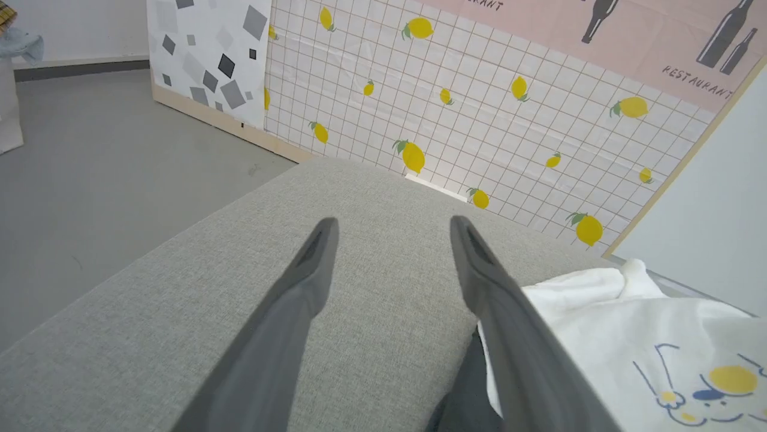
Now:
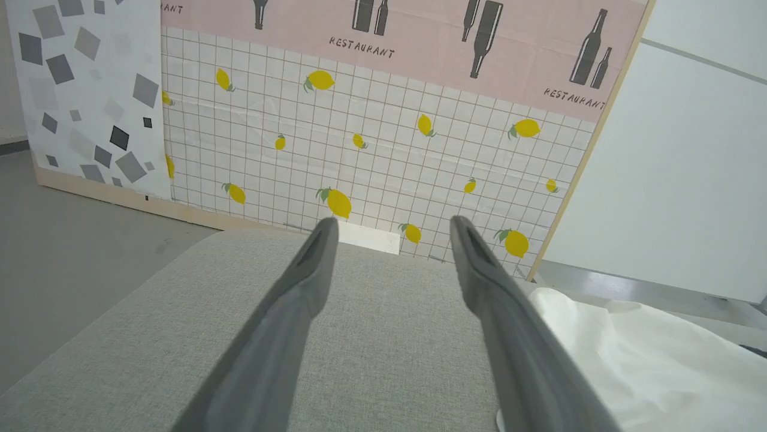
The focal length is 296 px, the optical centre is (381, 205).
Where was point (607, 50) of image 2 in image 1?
[751, 31]
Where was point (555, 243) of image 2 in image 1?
[631, 238]
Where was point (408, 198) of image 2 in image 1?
[484, 162]
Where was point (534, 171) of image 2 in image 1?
[629, 156]
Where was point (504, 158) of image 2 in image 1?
[599, 137]
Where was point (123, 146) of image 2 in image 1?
[229, 74]
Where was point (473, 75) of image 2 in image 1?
[585, 40]
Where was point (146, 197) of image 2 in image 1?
[242, 124]
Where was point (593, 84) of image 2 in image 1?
[724, 68]
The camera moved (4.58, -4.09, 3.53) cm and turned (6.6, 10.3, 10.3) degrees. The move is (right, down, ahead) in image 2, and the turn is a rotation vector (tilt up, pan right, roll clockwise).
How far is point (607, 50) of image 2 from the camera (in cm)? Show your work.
Same point in image 1: (751, 31)
Lens distortion: too large to triangulate
Estimated depth ≈ 74.4 cm
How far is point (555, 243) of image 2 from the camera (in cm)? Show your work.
Same point in image 1: (631, 238)
Lens distortion: too large to triangulate
Estimated depth ≈ 115.9 cm
